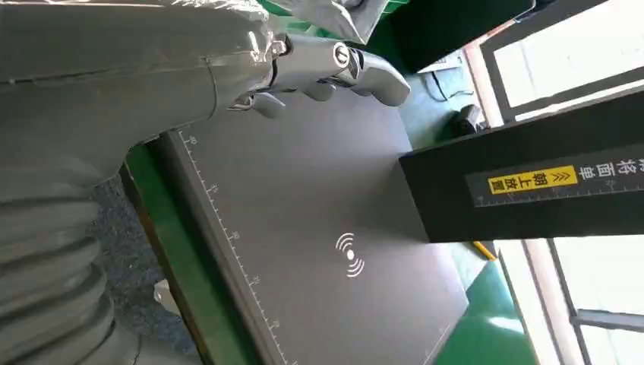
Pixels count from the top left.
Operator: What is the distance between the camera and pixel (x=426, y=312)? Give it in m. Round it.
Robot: Its depth is about 0.44 metres.
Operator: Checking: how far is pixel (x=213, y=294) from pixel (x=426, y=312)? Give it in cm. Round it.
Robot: Around 29 centimetres, point to point.
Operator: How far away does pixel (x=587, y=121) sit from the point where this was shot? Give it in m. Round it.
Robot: Close to 0.31 metres.
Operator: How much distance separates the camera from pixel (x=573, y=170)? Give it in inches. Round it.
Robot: Close to 13 inches.
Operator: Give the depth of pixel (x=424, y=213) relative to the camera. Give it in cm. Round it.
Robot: Depth: 47 centimetres.
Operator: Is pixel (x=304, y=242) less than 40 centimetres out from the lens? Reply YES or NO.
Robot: YES
